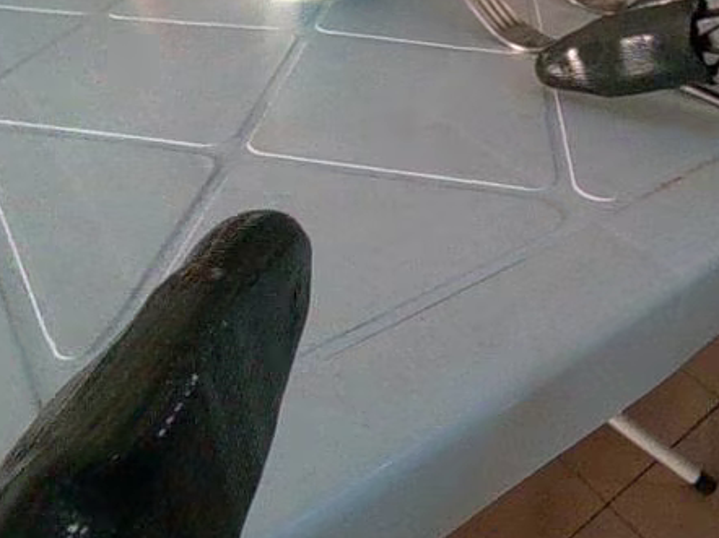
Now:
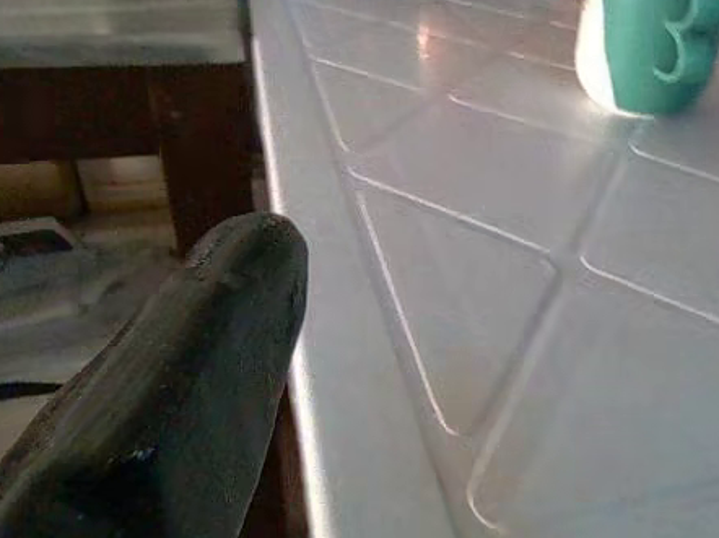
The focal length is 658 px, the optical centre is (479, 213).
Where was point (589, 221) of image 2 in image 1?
[261, 108]
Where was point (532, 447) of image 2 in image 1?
hidden
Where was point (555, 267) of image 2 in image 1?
[216, 160]
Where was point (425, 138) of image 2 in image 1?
[71, 62]
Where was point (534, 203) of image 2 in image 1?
[198, 103]
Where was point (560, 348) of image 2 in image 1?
hidden
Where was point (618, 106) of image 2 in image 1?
out of view
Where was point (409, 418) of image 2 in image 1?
[13, 361]
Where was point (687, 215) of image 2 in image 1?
[369, 81]
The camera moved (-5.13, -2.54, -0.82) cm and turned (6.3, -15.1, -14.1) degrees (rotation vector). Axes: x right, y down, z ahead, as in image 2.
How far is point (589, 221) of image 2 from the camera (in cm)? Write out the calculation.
Match in image 1: (261, 108)
Lens distortion: small
With the camera's turn undone = (261, 108) rotated by (-6.3, 15.1, 14.1) degrees = (463, 158)
Parallax in x = 463 - 589 = -126 px
Pixels from centre = 463 - 479 = -16 px
Depth = (focal length * move right - pixels from centre * move ahead) / parallax = (658 * (-5.13) - (-16) * (-0.82)) / (-126) = (-3375.54 - 13.12) / (-126) = -3388.66 / (-126) = 26.9 cm
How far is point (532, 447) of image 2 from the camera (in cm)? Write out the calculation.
Match in image 1: hidden, so can't triangulate
Depth ≈ 16.6 cm
